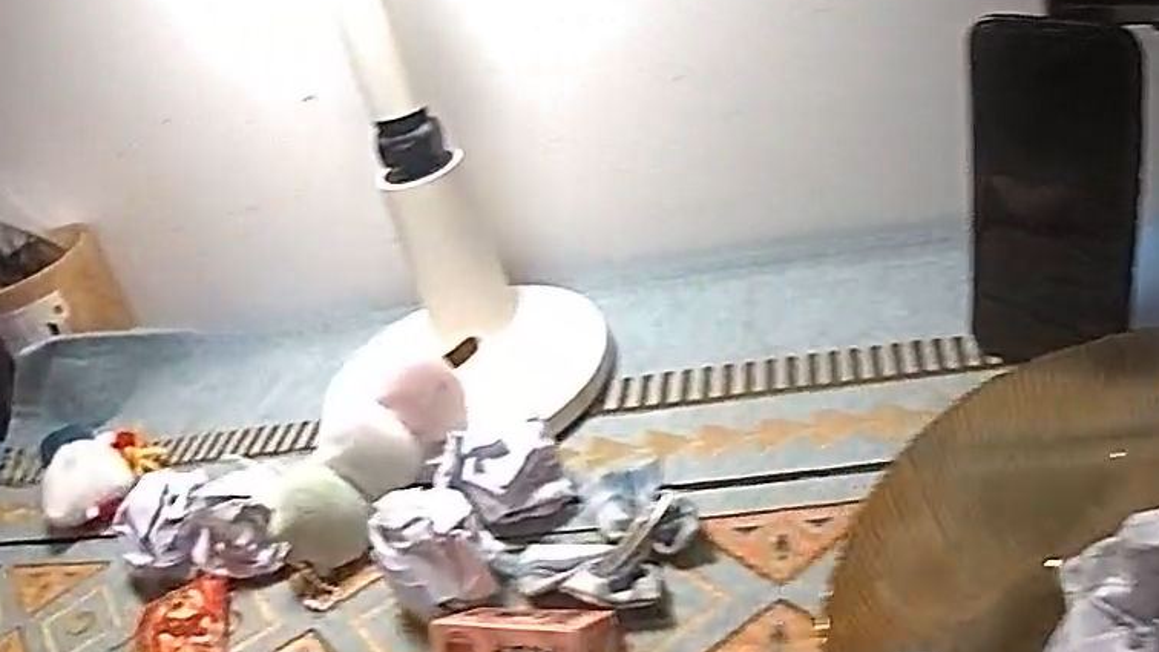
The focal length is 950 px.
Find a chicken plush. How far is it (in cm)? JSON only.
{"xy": [80, 482], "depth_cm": 46.6}
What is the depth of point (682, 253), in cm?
52.9
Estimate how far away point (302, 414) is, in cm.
51.7
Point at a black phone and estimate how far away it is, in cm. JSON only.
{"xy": [1058, 183], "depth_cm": 34.9}
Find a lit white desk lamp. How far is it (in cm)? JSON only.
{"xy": [468, 290], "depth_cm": 48.3}
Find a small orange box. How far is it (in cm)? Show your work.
Location: (525, 645)
Endpoints: (430, 645), (627, 645)
Size in the image = 627 - 430 = 197 px
True size ~ 6.9 cm
Distance = focal length * true size / size in the image = 950 * 6.9 / 197 = 33.3 cm
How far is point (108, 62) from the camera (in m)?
0.495
